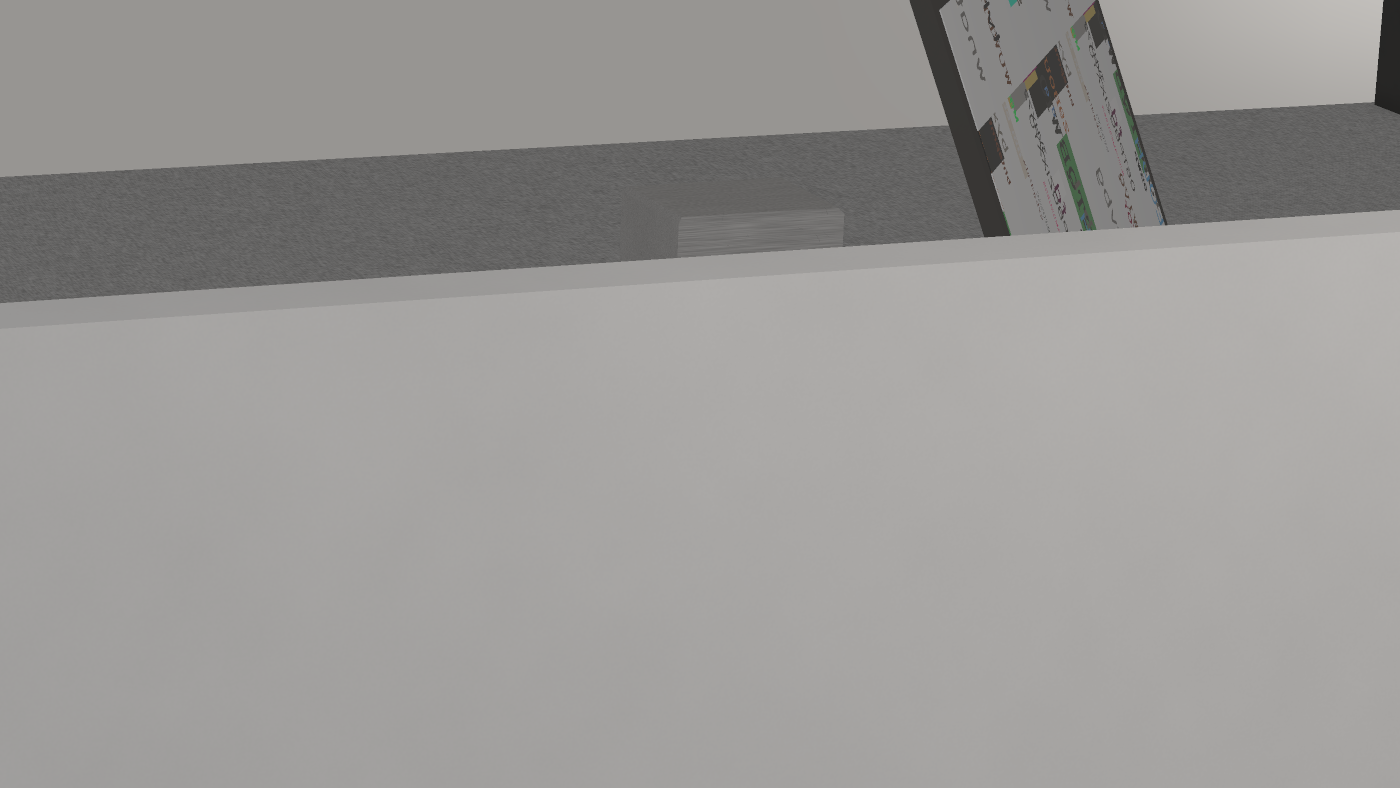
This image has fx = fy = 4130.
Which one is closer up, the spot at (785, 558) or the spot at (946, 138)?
the spot at (785, 558)
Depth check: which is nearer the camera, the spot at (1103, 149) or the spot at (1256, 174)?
the spot at (1103, 149)
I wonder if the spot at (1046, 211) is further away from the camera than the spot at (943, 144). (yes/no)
no
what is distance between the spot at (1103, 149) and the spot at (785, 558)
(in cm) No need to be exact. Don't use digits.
ninety-one centimetres
